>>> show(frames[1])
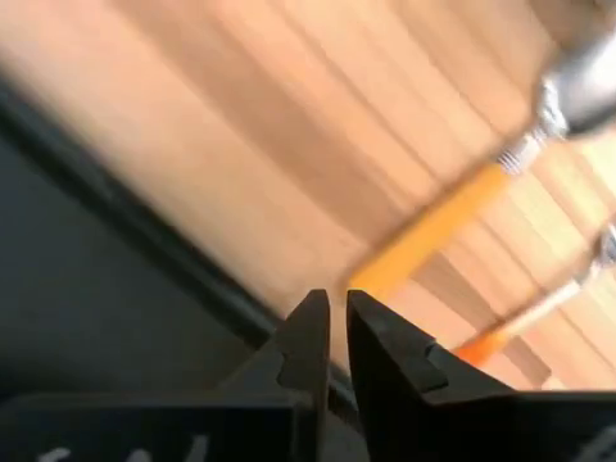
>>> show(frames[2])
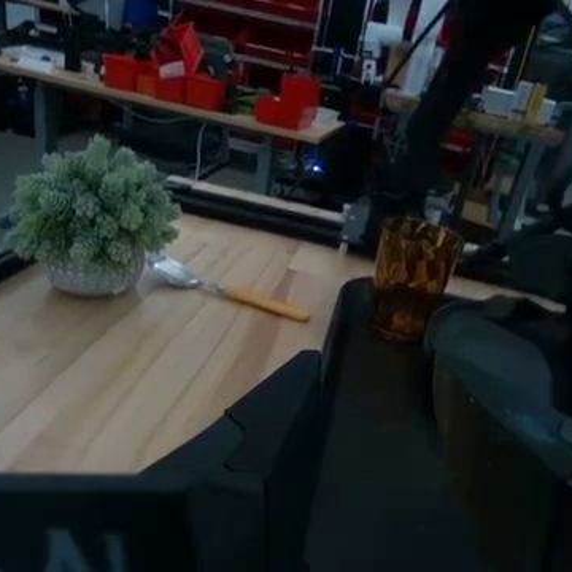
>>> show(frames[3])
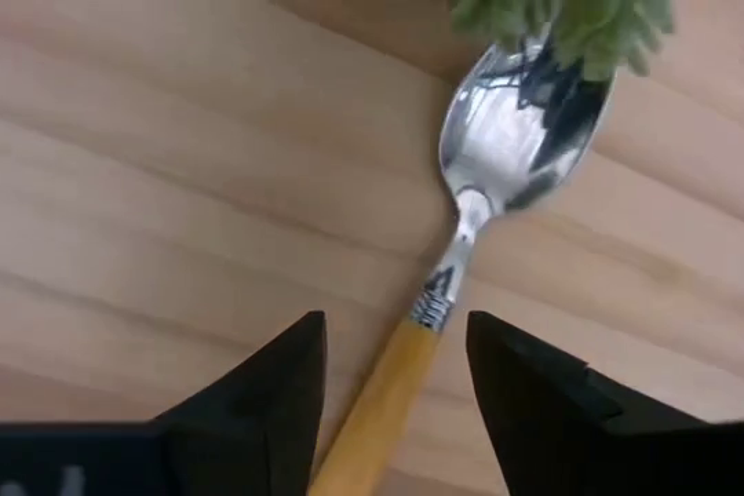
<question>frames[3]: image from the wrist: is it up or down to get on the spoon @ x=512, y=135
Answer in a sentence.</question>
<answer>To point right at the spoon @ x=512, y=135, the image-frame shift for the gripper is up.</answer>
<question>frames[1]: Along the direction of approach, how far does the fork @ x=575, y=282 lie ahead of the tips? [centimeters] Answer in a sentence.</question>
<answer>Only counting the approach direction, the fork @ x=575, y=282 is forward of the fingertip plane by 10.8cm.</answer>
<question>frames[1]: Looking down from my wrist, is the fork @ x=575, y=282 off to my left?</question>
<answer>No</answer>
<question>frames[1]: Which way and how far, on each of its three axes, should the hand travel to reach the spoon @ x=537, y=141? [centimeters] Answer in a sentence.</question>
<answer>Your fingertips get to the spoon @ x=537, y=141 if you move the hand 10.9cm to the right, 2.5cm up and 11.8cm forward.</answer>
